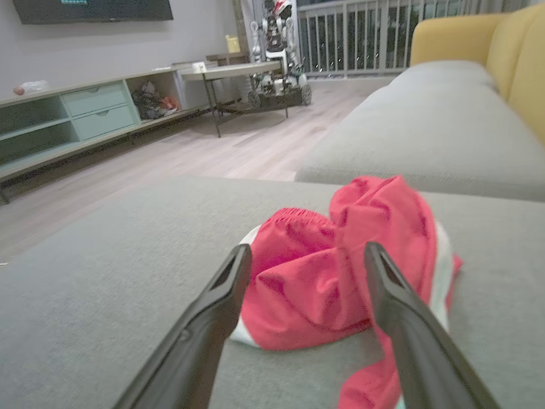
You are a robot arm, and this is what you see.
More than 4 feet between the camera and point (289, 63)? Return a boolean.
true
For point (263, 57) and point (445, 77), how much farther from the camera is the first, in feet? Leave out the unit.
4.4
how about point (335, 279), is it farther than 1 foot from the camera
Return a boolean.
false
